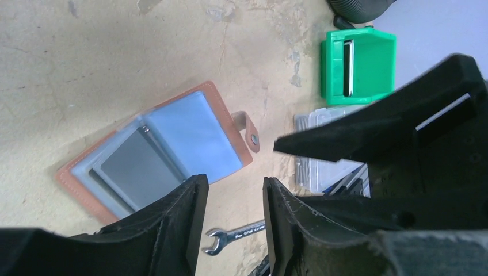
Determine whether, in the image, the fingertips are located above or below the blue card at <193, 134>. In the image, the fingertips are below the blue card at <193, 134>.
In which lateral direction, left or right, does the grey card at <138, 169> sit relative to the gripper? That's left.
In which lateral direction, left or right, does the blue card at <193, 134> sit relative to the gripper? That's left.
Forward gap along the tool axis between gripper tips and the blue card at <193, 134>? 0.095 meters ahead.
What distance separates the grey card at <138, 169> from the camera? Roughly 0.222 meters.
